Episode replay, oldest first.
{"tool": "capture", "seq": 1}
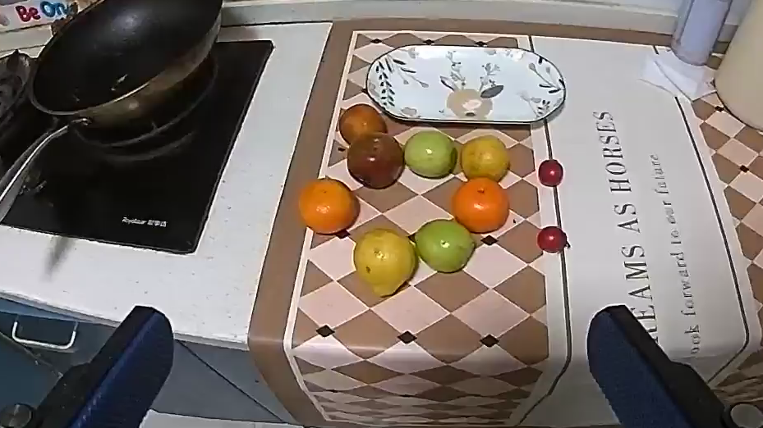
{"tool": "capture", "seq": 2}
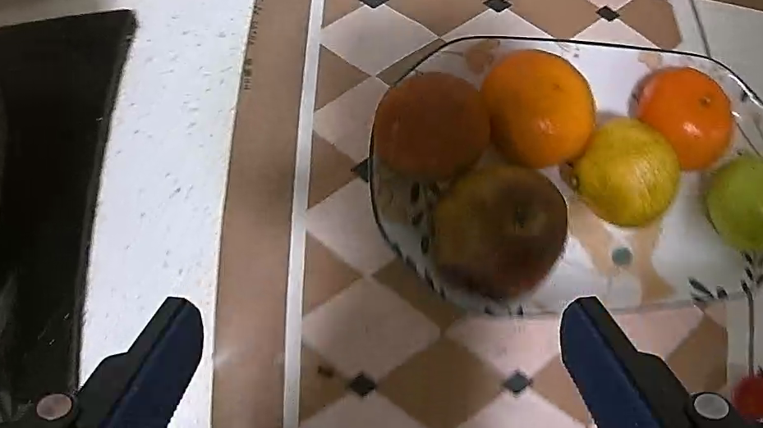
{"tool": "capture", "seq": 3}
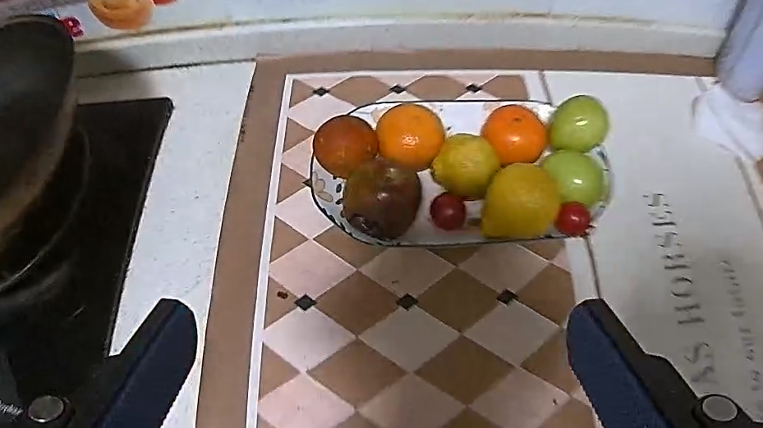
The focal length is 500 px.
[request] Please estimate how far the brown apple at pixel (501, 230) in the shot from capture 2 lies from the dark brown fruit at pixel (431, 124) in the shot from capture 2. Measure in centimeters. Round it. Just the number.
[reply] 6
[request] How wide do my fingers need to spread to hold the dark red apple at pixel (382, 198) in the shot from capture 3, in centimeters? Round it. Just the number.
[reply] 6
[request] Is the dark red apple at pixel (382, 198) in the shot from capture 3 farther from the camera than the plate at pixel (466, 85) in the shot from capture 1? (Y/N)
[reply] N
